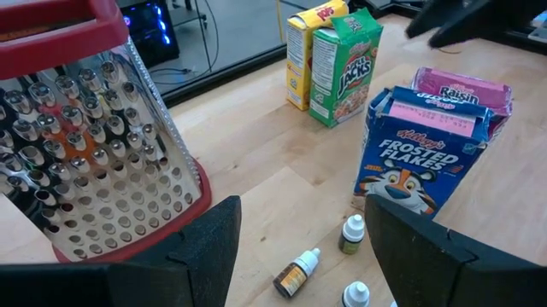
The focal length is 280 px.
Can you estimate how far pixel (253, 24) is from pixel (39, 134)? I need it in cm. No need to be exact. Best guess: 311 centimeters.
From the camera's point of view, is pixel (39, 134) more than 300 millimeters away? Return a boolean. False
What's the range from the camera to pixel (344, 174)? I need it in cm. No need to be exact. Its depth is about 32 centimeters.
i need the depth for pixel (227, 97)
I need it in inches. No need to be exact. Looks like 17 inches.
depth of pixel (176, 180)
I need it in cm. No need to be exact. Pixel (176, 180) sits about 26 centimeters away.
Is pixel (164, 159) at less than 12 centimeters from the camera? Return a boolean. False
